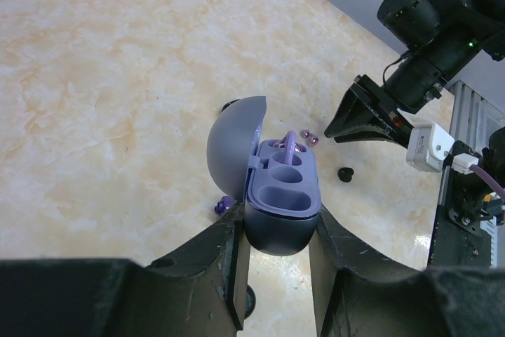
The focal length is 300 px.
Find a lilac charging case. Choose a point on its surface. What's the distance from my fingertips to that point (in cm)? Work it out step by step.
Where the fingertips would meet: at (278, 208), depth ~ 14.9 cm
Lilac charging case: at (276, 186), depth ~ 10.8 cm
Forward = object depth - fingertip depth = 10.8 - 14.9 = -4.1 cm
Right of the fingertips ~ -0.1 cm
Down from the fingertips ~ -1.3 cm
Straight-line distance = sqrt(forward**2 + right**2 + down**2) = sqrt((-4.1)**2 + (-0.1)**2 + (-1.3)**2) = 4.3 cm
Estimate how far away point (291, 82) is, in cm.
51.6
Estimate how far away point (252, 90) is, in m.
0.474
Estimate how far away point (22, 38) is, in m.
0.370
